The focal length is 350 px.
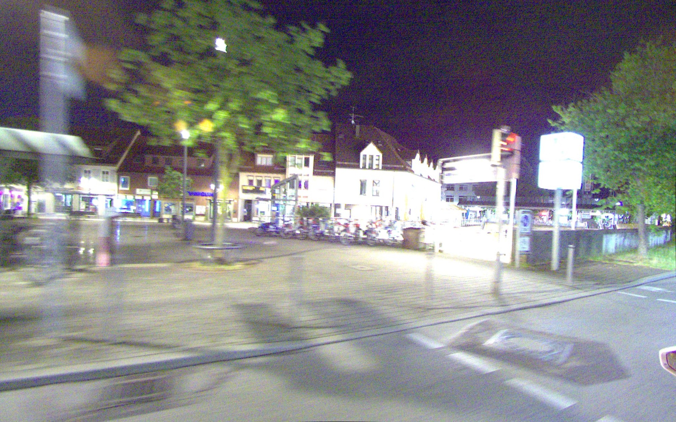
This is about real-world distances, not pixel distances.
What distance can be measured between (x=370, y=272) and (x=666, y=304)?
5.63m

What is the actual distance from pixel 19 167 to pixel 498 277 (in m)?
42.6

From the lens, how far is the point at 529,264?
10284 mm

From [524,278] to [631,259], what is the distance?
21.2 ft

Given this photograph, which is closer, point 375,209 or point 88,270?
point 88,270

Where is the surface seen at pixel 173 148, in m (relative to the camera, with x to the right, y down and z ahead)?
(-21.77, -8.16, 45.25)

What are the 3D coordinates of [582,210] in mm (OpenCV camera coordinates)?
(51199, -687, 73288)

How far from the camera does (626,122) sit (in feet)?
38.2

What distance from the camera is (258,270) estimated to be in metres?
7.84

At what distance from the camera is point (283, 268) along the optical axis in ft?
26.8

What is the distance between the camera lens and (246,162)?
4500 centimetres

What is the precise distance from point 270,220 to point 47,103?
16.0m

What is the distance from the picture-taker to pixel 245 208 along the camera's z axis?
156 ft

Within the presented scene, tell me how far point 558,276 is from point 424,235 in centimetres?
559

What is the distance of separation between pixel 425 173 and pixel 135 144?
135 ft

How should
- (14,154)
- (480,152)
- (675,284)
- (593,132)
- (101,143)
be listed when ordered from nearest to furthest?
(14,154) → (675,284) → (480,152) → (593,132) → (101,143)

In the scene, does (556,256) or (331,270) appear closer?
(331,270)

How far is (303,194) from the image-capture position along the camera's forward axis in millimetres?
44757

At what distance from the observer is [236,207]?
44.7 meters

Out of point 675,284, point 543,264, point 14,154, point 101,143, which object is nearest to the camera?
point 14,154

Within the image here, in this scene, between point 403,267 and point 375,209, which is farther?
point 375,209

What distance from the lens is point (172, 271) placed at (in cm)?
733

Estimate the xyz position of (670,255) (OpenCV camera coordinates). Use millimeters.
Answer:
(13065, 1588, 13744)
